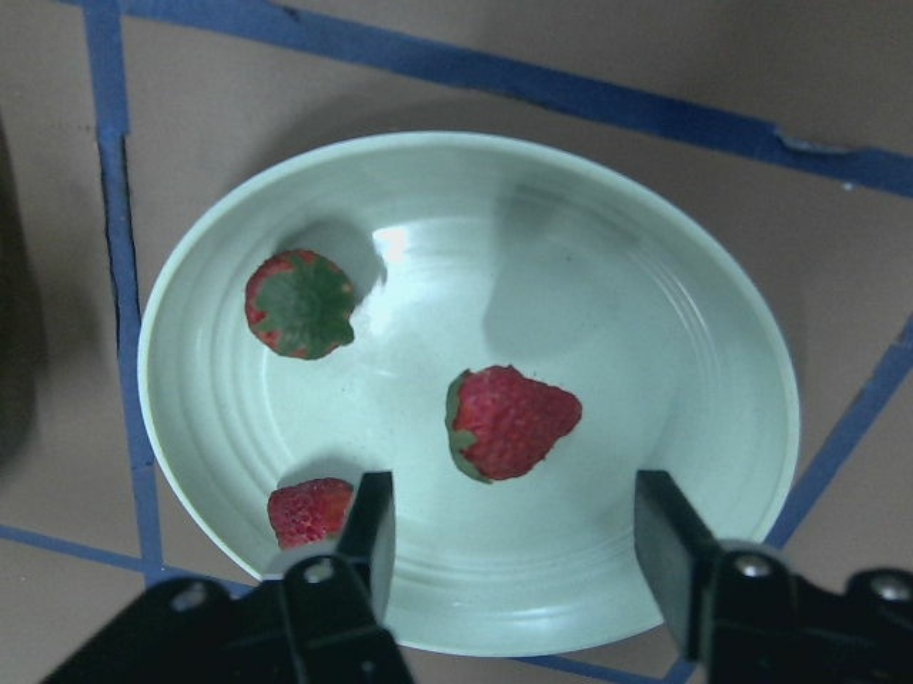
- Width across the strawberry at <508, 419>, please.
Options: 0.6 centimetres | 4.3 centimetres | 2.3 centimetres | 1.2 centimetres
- 4.3 centimetres
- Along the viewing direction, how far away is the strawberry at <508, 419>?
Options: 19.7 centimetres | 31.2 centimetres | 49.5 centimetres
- 19.7 centimetres
